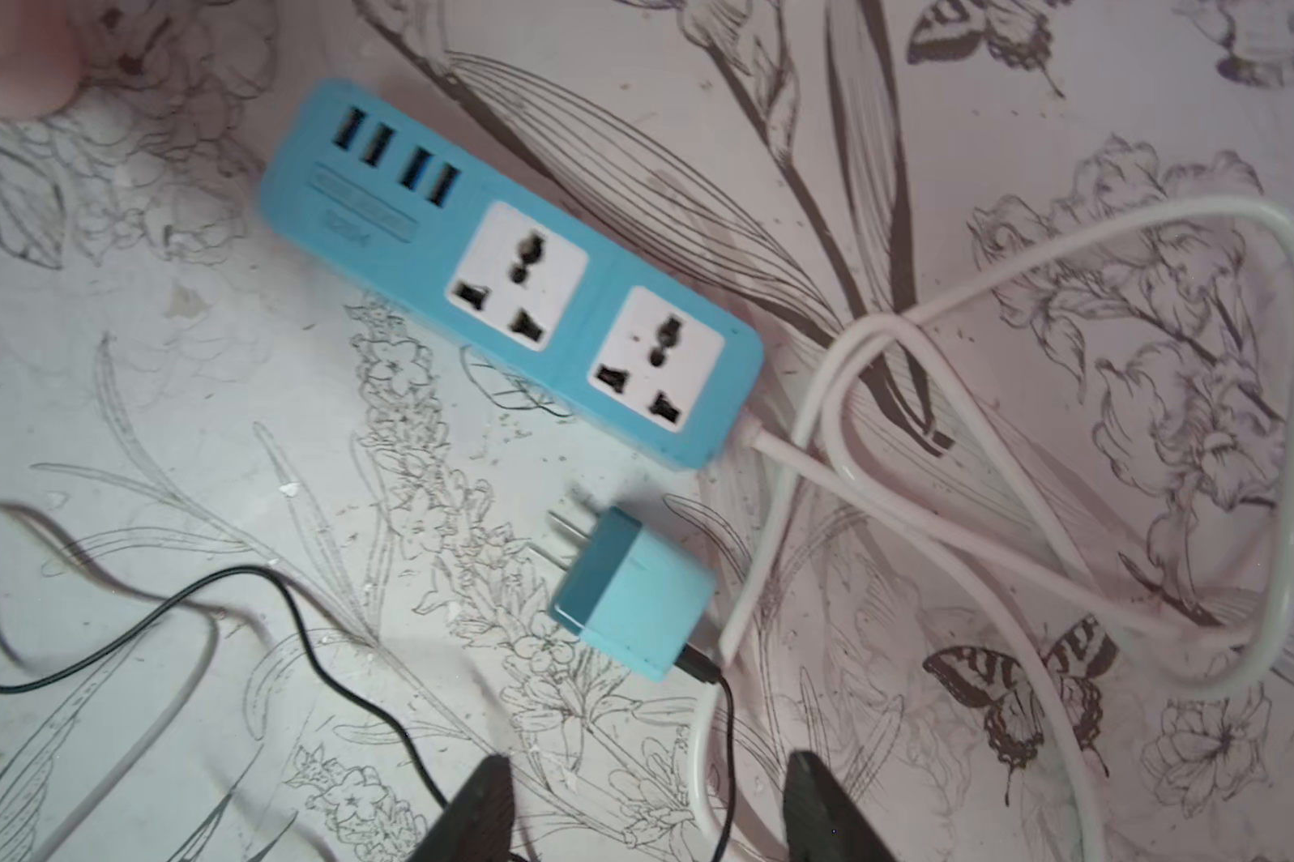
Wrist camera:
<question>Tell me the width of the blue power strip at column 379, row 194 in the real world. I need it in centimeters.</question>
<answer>4.8 centimeters</answer>
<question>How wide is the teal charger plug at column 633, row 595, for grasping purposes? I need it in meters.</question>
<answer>0.044 meters</answer>
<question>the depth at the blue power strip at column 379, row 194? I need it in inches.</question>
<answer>6.5 inches</answer>
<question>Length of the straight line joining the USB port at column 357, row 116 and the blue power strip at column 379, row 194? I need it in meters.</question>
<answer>0.024 meters</answer>
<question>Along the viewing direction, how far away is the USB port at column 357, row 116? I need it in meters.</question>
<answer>0.167 meters</answer>
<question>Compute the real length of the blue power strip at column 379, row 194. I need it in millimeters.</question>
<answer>157 millimeters</answer>
